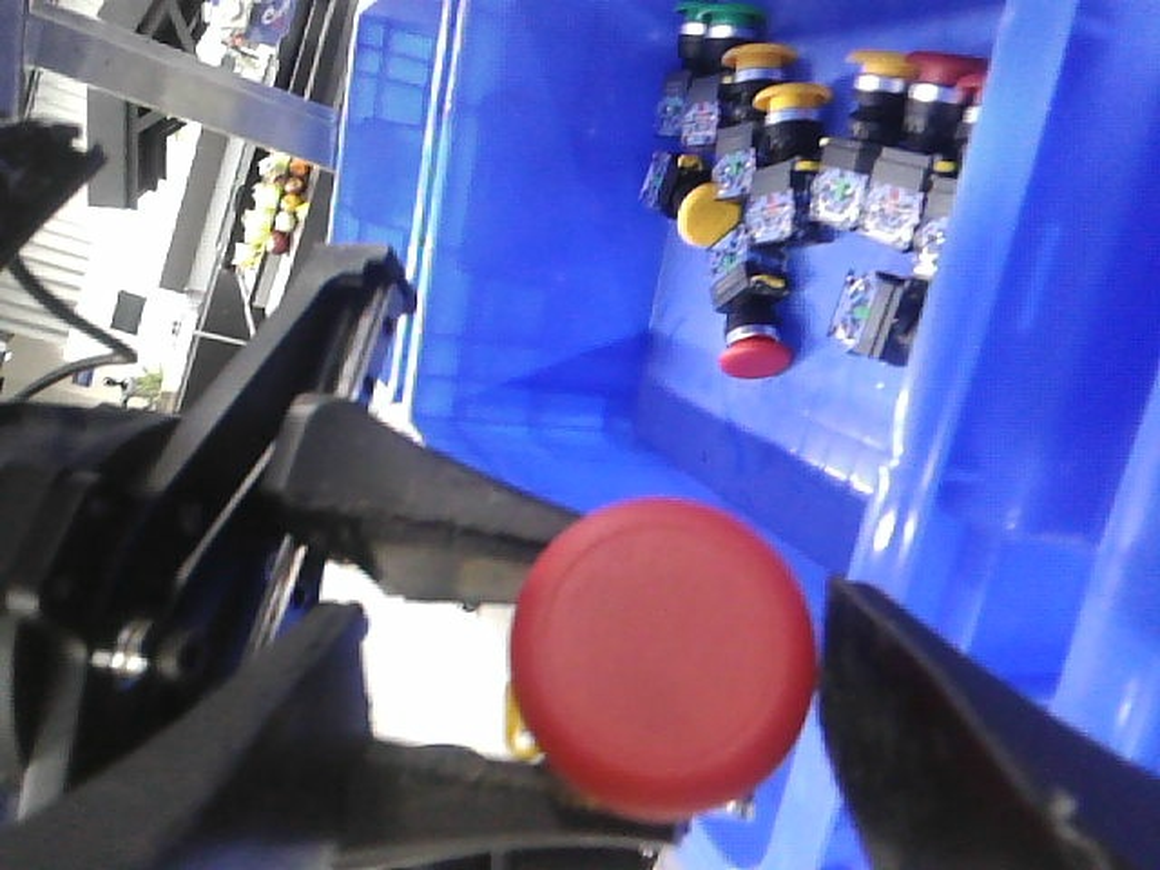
The real width of the red button located at column 662, row 635 is roughly 34 mm.
The estimated depth of the red button located at column 662, row 635 from the camera is 99 mm.
